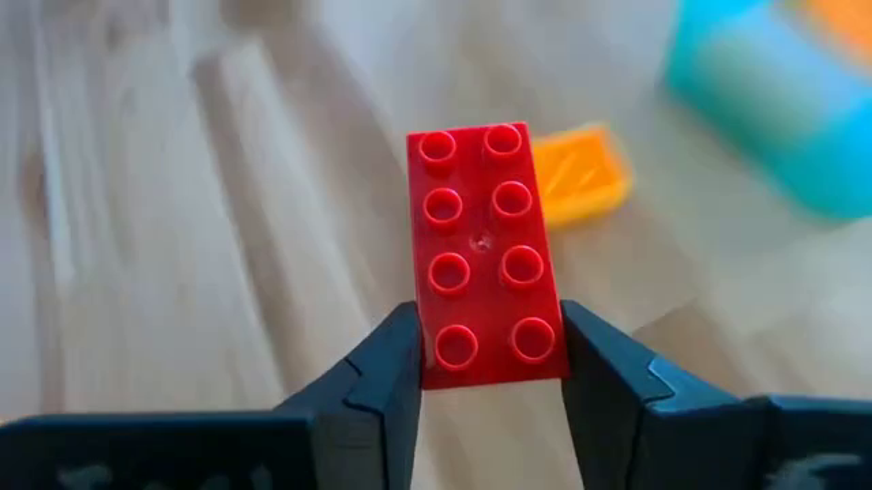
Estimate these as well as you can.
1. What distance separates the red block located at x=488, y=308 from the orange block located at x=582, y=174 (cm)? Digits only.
11.0
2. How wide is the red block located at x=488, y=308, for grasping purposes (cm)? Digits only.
3.0
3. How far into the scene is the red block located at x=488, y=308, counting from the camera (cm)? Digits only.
9.6
